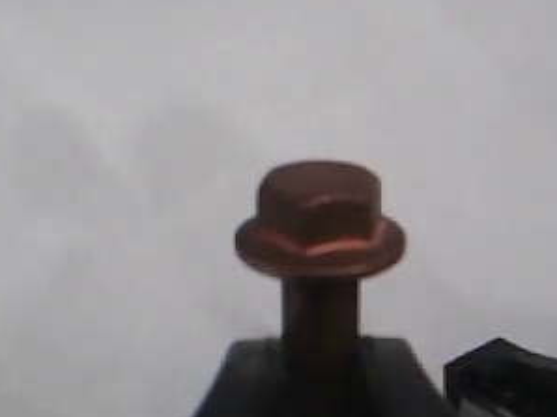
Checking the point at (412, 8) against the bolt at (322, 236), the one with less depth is the bolt at (322, 236).
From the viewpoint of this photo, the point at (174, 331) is 38.7 cm away.
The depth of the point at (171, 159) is 42.7 cm.
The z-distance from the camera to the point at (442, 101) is 58.6 cm.
